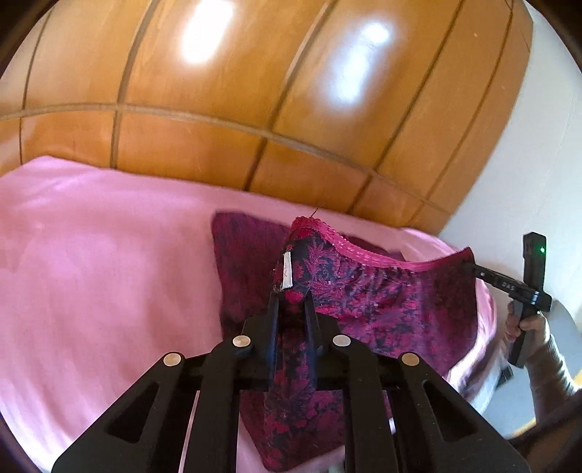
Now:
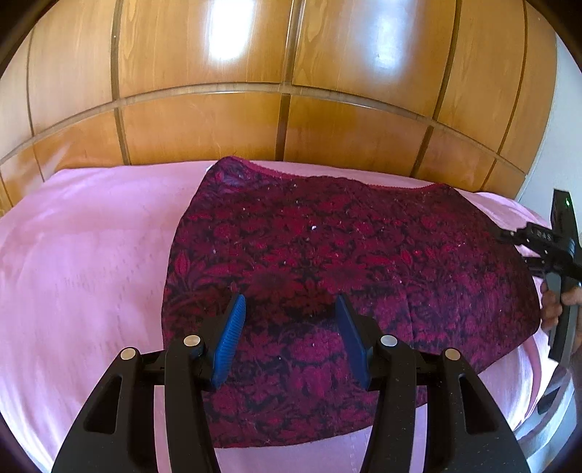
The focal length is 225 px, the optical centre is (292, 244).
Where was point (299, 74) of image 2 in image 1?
[279, 123]
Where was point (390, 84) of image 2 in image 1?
[347, 140]
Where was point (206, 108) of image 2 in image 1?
[198, 135]
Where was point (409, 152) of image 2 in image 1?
[350, 194]
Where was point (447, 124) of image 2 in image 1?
[385, 174]
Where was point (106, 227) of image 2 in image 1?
[115, 230]
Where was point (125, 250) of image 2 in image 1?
[142, 254]
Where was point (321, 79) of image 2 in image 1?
[294, 130]
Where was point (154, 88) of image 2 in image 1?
[158, 105]
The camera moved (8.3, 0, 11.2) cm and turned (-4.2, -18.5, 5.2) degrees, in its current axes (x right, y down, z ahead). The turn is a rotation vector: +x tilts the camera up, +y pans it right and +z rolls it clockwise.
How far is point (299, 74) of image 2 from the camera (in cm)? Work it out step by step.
Match in image 1: (279, 123)
Lens distortion: too large to triangulate
Estimated depth ~ 35.4 cm
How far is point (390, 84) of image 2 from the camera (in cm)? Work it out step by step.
Match in image 1: (347, 140)
Lens distortion: too large to triangulate
Estimated depth ~ 37.4 cm
